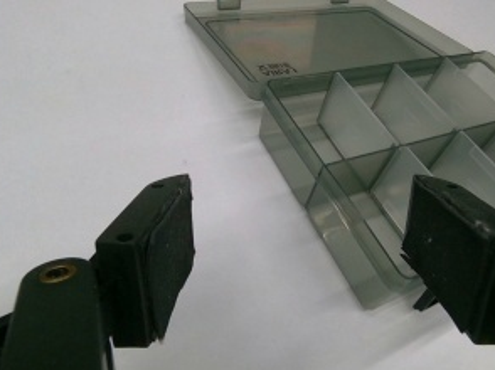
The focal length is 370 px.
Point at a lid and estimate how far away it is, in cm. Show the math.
Location: (293, 37)
Endpoints: (211, 49), (468, 49)
Size in pixels = 468 - 211 = 257 px
Real size ~ 20.8 cm
Distance = focal length * real size / size in pixels = 370 * 20.8 / 257 = 29.9 cm
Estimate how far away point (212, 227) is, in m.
0.190
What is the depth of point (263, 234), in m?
0.194
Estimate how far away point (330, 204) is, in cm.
17.1
